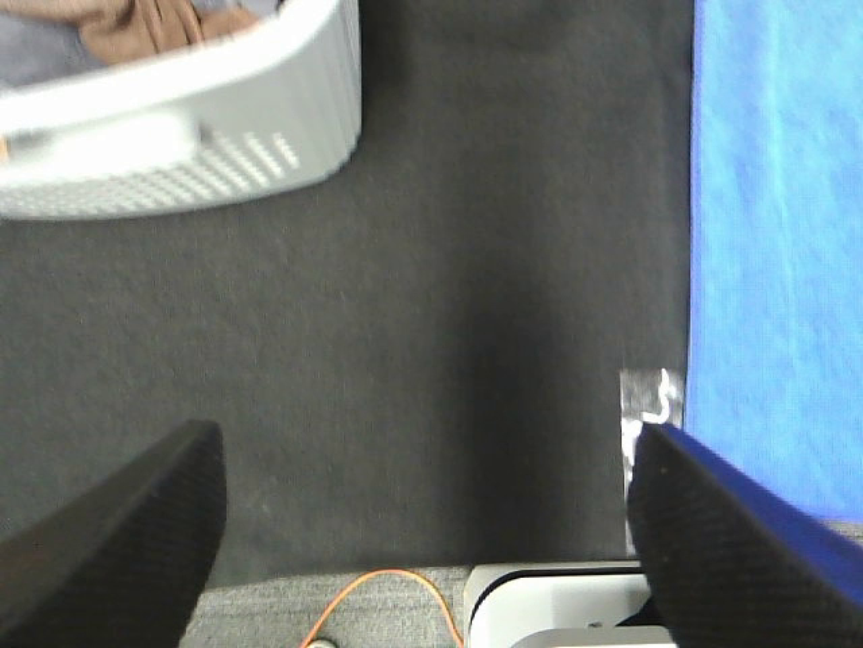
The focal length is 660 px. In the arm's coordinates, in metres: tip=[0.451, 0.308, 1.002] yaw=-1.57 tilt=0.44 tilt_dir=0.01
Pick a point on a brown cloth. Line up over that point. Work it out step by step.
Brown cloth: at (122, 30)
Where the gripper would land: (422, 383)
Error right in the image ≈ -0.161 m
Error up in the image ≈ 0.186 m
Image right, in the arm's axes = (cos(yaw), sin(yaw)) = (cos(-1.57), sin(-1.57)) = (0.001, -1.000)
Image up, in the arm's axes = (-sin(yaw), cos(yaw)) = (1.000, 0.001)
Move = error right × image right + error up × image up = -0.161 × (0.001, -1.000) + 0.186 × (1.000, 0.001) = (0.186, 0.161) m
Target = tip + move = (0.451, 0.308) + (0.186, 0.161) = (0.637, 0.469) m
Length of the move = √(0.186² + 0.161²) = 0.246 m
Already lined up (within 0.02 m)? 0.246 ≥ 0.02, so no
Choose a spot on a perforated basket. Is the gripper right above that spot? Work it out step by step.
Perforated basket: at (250, 115)
Where the gripper would land: (422, 383)
Error right in the image ≈ -0.068 m
Error up in the image ≈ 0.110 m
Image right, in the arm's axes = (cos(yaw), sin(yaw)) = (cos(-1.57), sin(-1.57)) = (0.001, -1.000)
Image up, in the arm's axes = (-sin(yaw), cos(yaw)) = (1.000, 0.001)
Move = error right × image right + error up × image up = -0.068 × (0.001, -1.000) + 0.110 × (1.000, 0.001) = (0.110, 0.068) m
Target = tip + move = (0.451, 0.308) + (0.110, 0.068) = (0.561, 0.376) m
Length of the move = √(0.110² + 0.068²) = 0.129 m
Lined up (within 0.02 m)? 0.129 ≥ 0.02, so no
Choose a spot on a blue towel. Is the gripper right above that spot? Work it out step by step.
Blue towel: at (774, 390)
Where the gripper would land: (422, 383)
Error right in the image ≈ 0.204 m
Error up in the image ≈ -0.002 m
Image right, in the arm's axes = (cos(yaw), sin(yaw)) = (cos(-1.57), sin(-1.57)) = (0.001, -1.000)
Image up, in the arm's axes = (-sin(yaw), cos(yaw)) = (1.000, 0.001)
Move = error right × image right + error up × image up = 0.204 × (0.001, -1.000) + (-0.002) × (1.000, 0.001) = (-0.002, -0.204) m
Target = tip + move = (0.451, 0.308) + (-0.002, -0.204) = (0.449, 0.104) m
Length of the move = √((-0.002)² + (-0.204)²) = 0.204 m
Lined up (within 0.02 m)? 0.204 ≥ 0.02, so no
